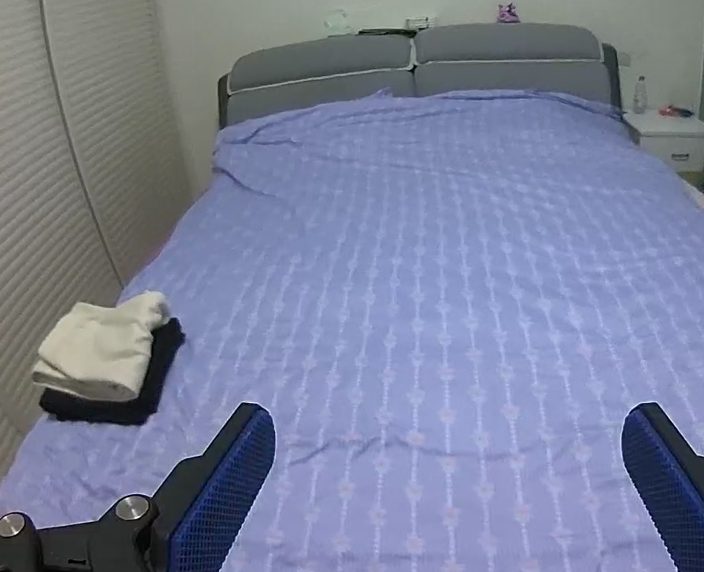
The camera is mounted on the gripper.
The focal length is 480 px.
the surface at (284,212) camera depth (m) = 1.47
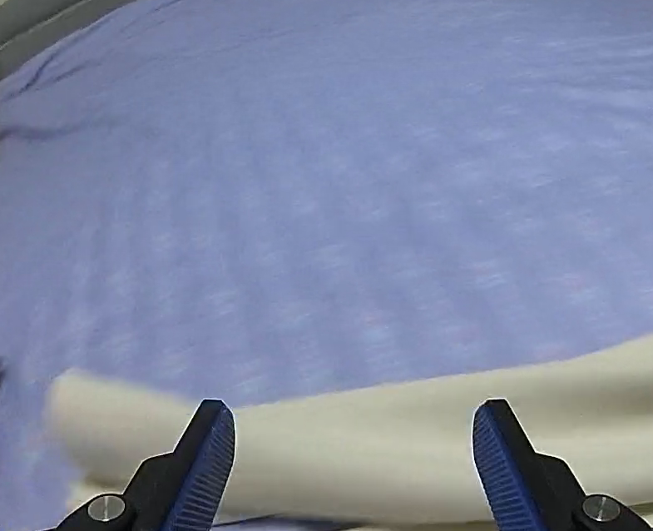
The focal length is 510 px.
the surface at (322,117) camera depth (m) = 0.65
